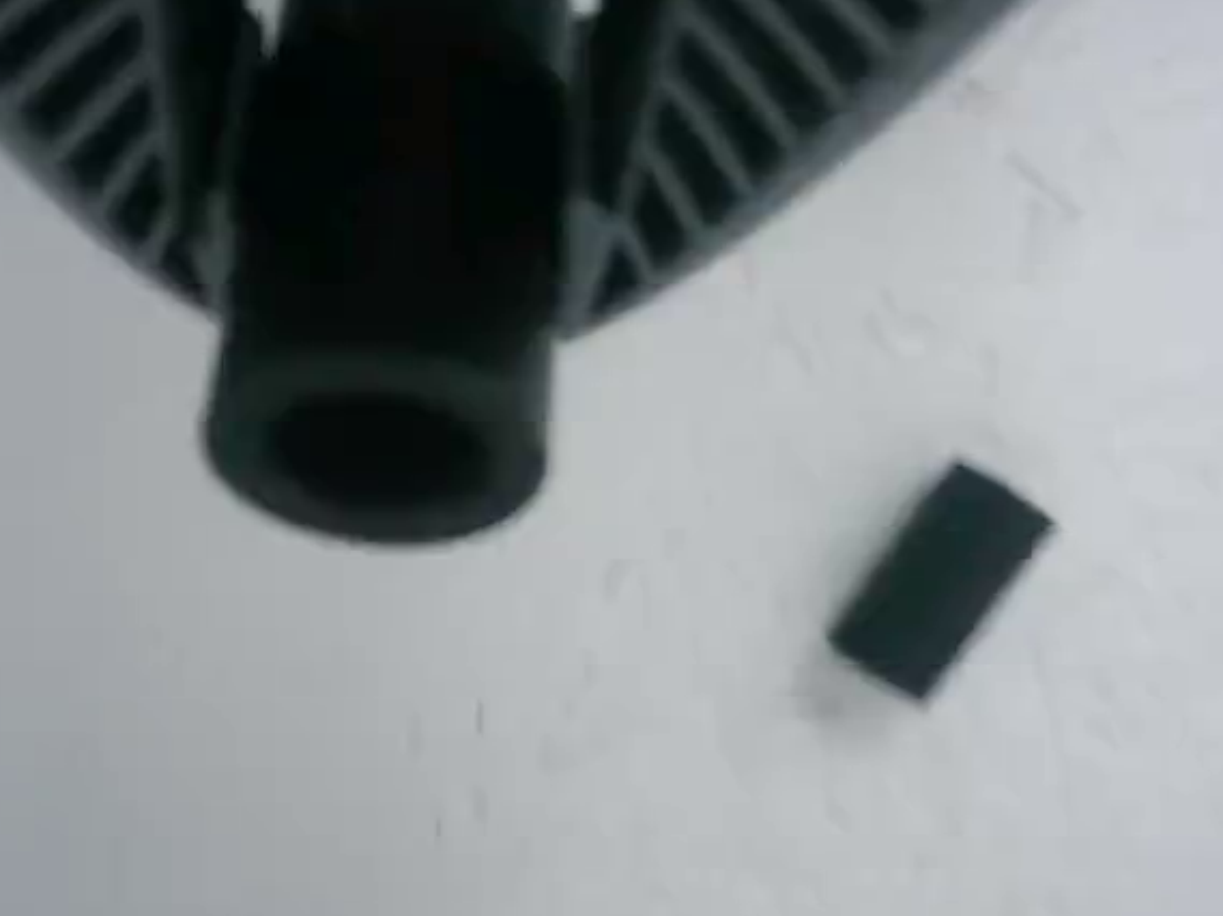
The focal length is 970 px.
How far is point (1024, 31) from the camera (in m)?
0.289
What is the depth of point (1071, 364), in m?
0.269
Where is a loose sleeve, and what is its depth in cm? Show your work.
Position in the image: (942, 575)
Opposite edges: (868, 674), (1006, 485)
Span in the image = sqrt((1006 - 868)**2 + (674 - 485)**2) = 234 px
True span ~ 6.1 cm
Depth = focal length * true span / span in the image = 970 * 6.1 / 234 = 25.3 cm
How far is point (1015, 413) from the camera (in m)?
0.269
